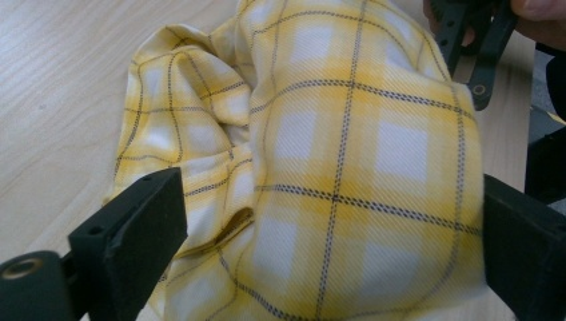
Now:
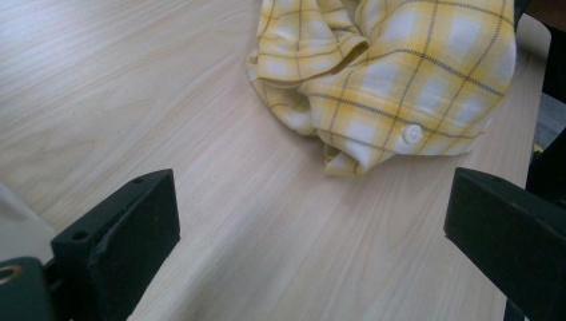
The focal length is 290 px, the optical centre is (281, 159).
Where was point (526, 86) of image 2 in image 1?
[509, 125]
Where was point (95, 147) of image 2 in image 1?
out of view
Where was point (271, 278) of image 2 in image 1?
out of view
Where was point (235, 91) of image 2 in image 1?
hidden
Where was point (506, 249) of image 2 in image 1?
on the gripper
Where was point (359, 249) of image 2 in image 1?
out of view
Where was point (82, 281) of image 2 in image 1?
on the gripper
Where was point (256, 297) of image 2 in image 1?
out of view
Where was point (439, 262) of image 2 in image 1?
out of view
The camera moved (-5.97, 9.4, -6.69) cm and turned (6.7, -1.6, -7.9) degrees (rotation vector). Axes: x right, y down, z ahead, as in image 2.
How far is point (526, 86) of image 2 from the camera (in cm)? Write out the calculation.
Same point in image 1: (509, 125)
Lens distortion: small
Corrected for the turn = (509, 125) rotated by (-6.7, 1.6, 7.9) degrees = (522, 191)
Shift in y = 191 − 86 = 105 px
Pixels from centre = 191 − 159 = 32 px
Depth = (focal length × move down − pixels from centre × move ahead) ÷ shift = (290 × 9.4 − 32 × (-6.69)) ÷ 105 = (2726 − (-214.08)) ÷ 105 = 2940.08 ÷ 105 = 28.0 cm
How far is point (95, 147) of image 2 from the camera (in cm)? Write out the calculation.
Same point in image 1: out of view, so can't triangulate
Depth ≈ 15.5 cm
